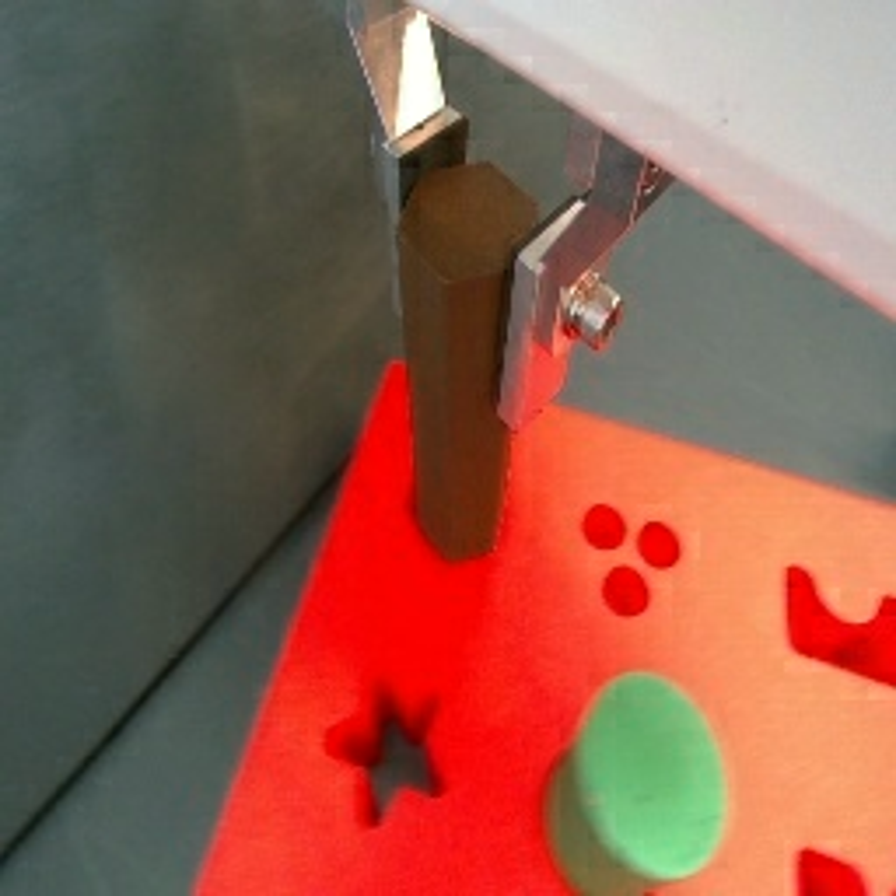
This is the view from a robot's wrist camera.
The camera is 227 millimeters above the table.
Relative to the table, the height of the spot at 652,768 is 100 millimeters.
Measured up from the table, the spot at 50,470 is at 63 millimeters.
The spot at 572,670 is 50 millimeters above the table.
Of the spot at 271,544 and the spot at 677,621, the spot at 271,544 is lower.
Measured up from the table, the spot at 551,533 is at 50 millimeters.
